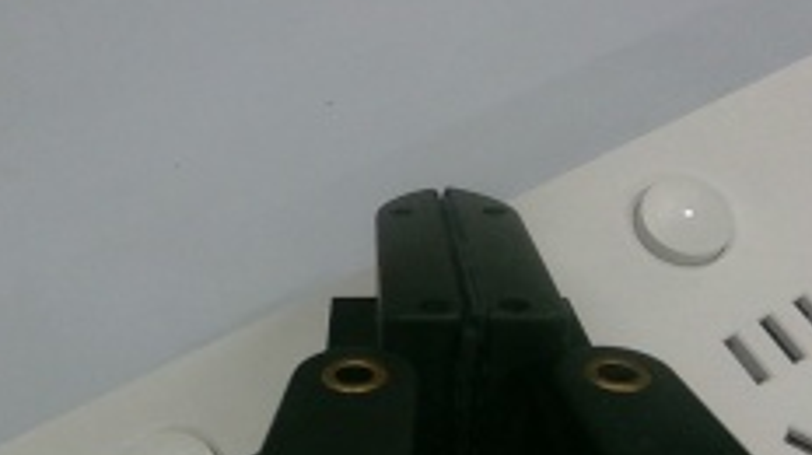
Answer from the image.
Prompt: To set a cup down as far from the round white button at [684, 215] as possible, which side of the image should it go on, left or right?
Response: Left

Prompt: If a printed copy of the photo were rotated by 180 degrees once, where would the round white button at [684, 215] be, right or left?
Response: Left

